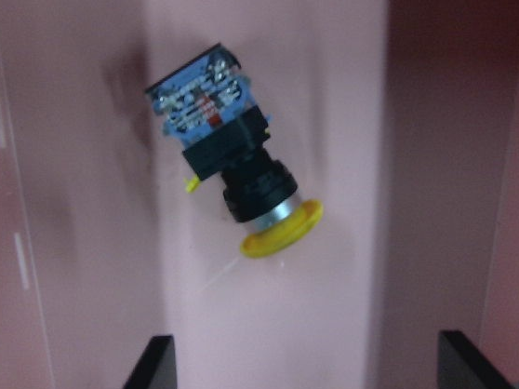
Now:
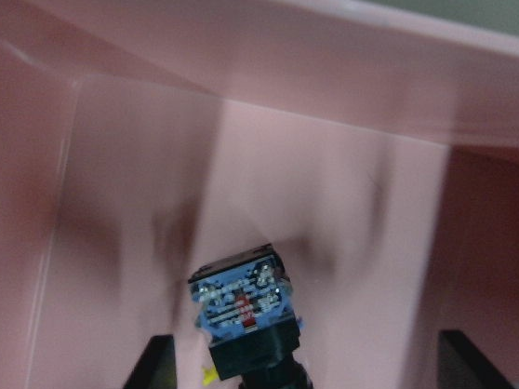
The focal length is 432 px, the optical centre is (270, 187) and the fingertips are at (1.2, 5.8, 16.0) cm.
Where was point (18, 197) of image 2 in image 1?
out of view
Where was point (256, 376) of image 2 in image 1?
[235, 173]
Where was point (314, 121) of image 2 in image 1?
out of view
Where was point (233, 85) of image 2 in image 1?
out of view
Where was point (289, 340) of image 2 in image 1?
[258, 130]
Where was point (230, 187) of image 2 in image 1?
[169, 4]
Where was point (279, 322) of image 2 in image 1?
[243, 112]
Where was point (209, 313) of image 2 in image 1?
[174, 119]
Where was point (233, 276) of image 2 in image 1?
[189, 76]
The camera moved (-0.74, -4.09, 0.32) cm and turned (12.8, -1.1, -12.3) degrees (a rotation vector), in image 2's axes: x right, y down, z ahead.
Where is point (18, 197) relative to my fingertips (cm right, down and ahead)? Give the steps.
Same point in image 1: out of view, so can't triangulate
Depth ~ 15.7 cm
Right of the camera = (x - centre x) * depth / focal length = (18 - 270) * 15.7 / 432 = -9.2 cm
Down from the camera = (y - centre y) * depth / focal length = (197 - 187) * 15.7 / 432 = 0.4 cm
Offset = (right, down, depth) - fingertips = (-9.2, 0.4, 15.7) - (1.2, 5.8, 16.0) = (-10.4, -5.4, -0.3) cm
Between the fingers? no
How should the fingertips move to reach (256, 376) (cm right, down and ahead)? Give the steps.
Same point in image 1: (235, 173)
Lens distortion: small
Corrected for the turn = (235, 173) rotated by (-12.8, 1.1, 12.3) degrees = (236, 263)
Disparity in y = 263 - 376 = -113 px
Pixels from centre = 263 - 187 = 76 px
Depth = (focal length * move down - pixels from centre * move ahead) / disparity = (432 * (-4.09) - 76 * 0.32) / (-113) = (-1766.88 - 24.32) / (-113) = -1791.2 / (-113) = 15.9 cm
Right of the camera = (x - centre x) * depth / focal length = (256 - 270) * 15.9 / 432 = -0.5 cm
Down from the camera = (y - centre y) * depth / focal length = (376 - 187) * 15.9 / 432 = 7.0 cm
Offset = (right, down, depth) - fingertips = (-0.5, 7.0, 15.9) - (1.2, 5.8, 16.0) = (-1.7, 1.2, -0.1) cm
Between the fingers? maybe
